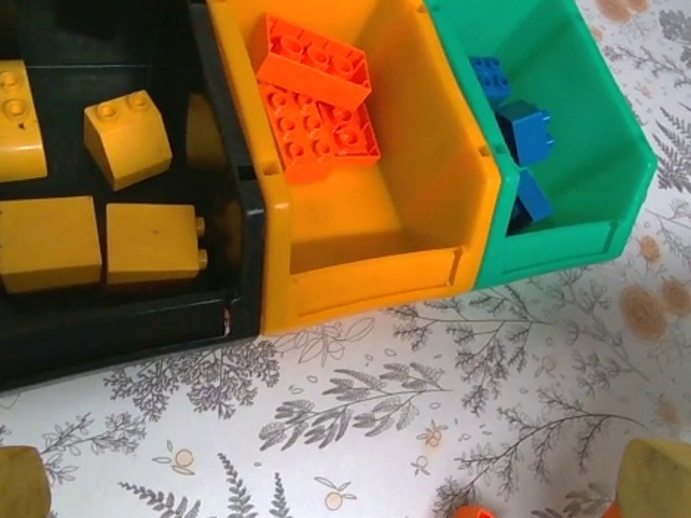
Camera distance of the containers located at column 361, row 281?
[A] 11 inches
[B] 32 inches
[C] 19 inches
[A]
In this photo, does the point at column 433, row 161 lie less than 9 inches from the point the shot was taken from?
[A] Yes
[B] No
[B]
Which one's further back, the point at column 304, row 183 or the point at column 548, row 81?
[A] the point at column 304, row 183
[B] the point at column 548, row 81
[B]
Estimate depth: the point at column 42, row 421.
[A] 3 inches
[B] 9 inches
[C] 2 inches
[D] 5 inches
[B]
